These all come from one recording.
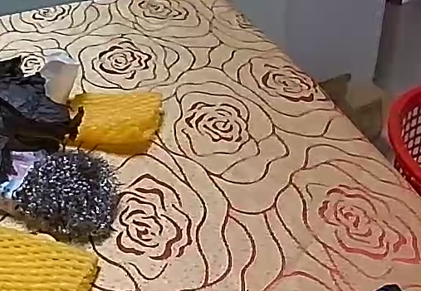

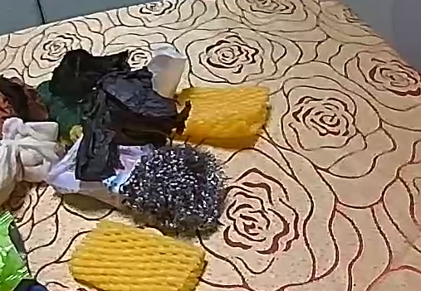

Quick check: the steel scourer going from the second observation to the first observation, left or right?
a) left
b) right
a) left

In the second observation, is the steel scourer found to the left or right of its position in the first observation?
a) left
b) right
b) right

